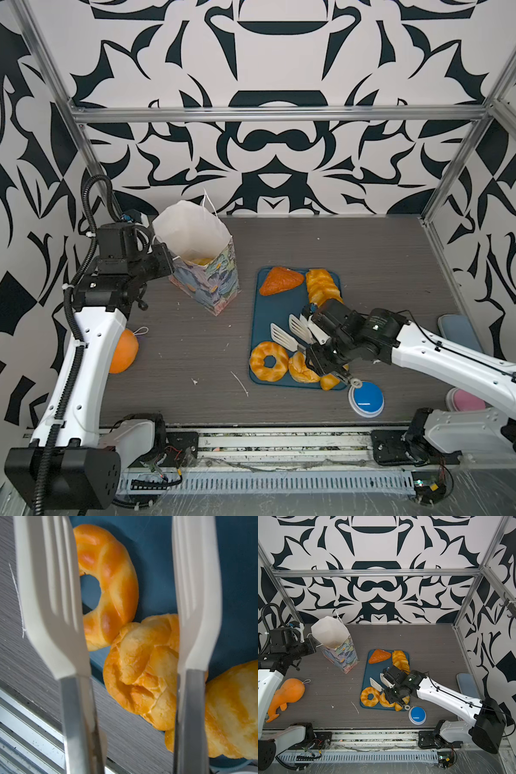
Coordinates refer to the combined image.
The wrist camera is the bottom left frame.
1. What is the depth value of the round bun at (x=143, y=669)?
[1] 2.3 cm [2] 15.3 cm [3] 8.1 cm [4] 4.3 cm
2
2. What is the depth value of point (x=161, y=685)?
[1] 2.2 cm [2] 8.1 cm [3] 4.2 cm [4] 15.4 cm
4
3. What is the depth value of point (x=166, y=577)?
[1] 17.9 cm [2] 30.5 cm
1
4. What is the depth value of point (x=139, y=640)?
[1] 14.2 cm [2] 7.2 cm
1
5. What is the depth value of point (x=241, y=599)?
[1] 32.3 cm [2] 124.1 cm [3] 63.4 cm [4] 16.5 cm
4
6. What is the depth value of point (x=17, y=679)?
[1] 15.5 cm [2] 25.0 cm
2
